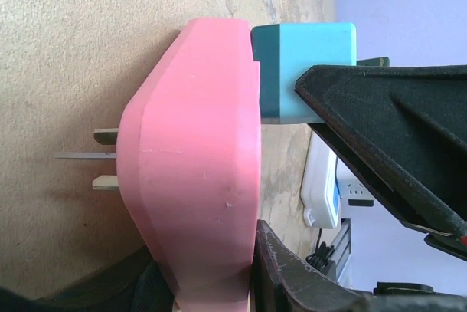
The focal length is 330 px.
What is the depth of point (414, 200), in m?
0.119
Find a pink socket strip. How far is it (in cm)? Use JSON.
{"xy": [190, 125], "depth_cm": 7.5}
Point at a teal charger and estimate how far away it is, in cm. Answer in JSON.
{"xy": [293, 47], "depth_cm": 13.6}
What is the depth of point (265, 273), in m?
0.096
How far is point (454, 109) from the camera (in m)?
0.121
